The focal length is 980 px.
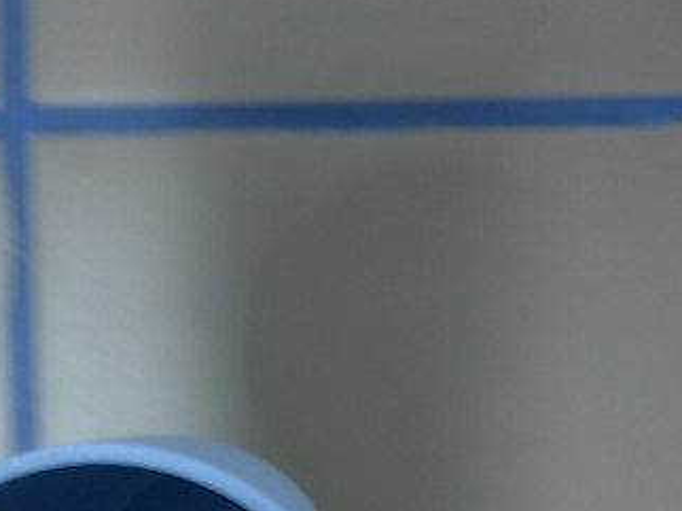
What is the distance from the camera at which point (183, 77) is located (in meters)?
0.31

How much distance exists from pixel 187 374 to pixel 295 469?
48 mm

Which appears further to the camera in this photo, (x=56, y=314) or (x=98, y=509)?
(x=56, y=314)

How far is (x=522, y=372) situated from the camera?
322mm

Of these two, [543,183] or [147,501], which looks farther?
[543,183]

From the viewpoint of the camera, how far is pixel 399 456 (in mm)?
323

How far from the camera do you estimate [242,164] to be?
1.025 ft

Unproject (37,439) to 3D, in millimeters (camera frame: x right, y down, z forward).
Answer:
(-101, 61, 320)

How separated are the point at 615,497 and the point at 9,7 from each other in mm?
250

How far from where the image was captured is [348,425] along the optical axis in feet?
1.06

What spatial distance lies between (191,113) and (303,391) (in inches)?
3.79

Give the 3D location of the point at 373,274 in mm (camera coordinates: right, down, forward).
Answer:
(10, 6, 317)

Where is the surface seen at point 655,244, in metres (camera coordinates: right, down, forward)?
(0.099, -0.003, 0.319)

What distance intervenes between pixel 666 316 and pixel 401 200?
3.67 inches

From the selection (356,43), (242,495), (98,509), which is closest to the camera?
(242,495)

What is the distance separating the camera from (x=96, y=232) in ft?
1.03

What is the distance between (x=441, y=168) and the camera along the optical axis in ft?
1.03

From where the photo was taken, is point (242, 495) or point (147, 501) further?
point (147, 501)

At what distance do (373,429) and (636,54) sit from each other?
144 mm

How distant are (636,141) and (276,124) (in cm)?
11.3

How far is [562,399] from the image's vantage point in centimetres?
32.3

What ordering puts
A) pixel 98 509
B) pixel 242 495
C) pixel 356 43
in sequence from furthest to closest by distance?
1. pixel 356 43
2. pixel 98 509
3. pixel 242 495

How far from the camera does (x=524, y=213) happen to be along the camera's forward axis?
12.46 inches
